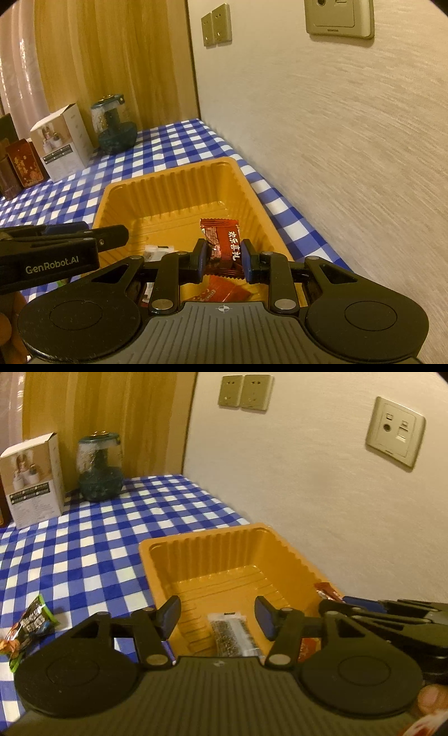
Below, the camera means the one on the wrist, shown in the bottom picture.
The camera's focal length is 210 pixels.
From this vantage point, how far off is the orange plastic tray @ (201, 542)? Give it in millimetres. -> The depth is 292 mm.
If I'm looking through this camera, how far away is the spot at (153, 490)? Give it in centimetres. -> Roughly 53.8 cm.
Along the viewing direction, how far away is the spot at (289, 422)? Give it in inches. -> I'd say 12.5 in.
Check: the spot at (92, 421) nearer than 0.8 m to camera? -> yes
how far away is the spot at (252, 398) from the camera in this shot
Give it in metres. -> Close to 0.358 m.
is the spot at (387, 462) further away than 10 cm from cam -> yes
